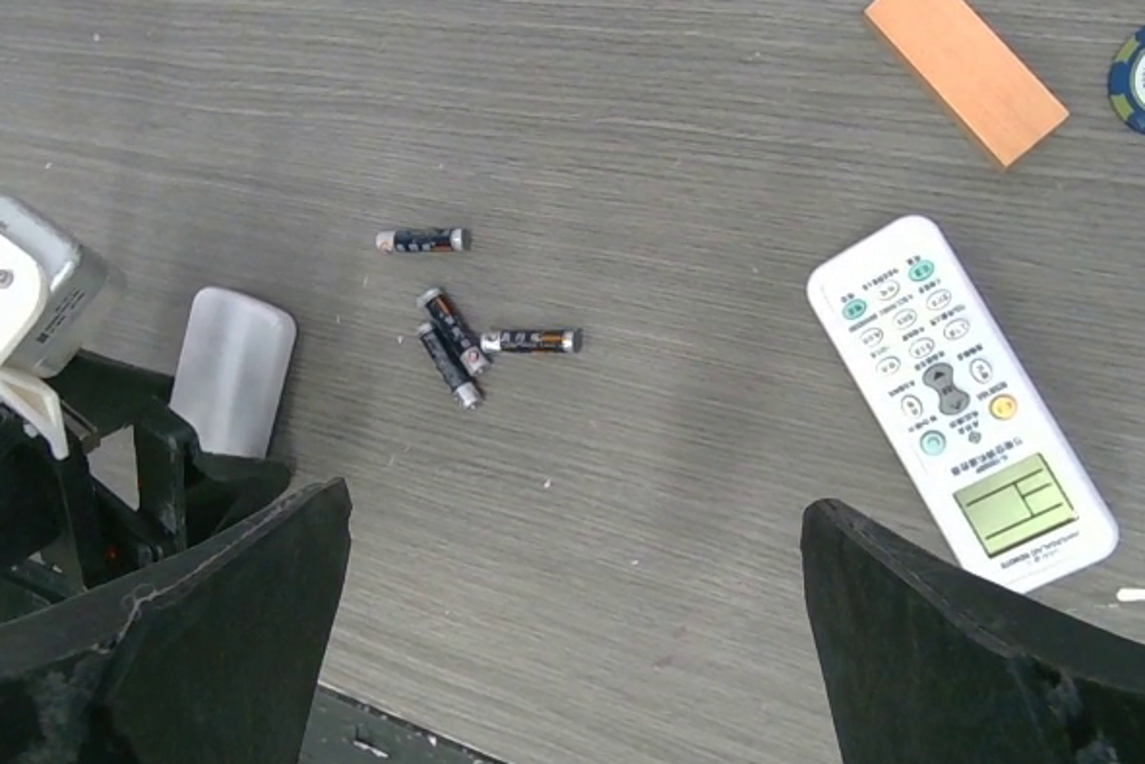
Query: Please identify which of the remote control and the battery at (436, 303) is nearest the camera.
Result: The remote control is closer to the camera.
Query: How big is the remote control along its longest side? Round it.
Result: around 5 inches
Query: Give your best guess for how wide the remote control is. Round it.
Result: I'd say 2 inches.
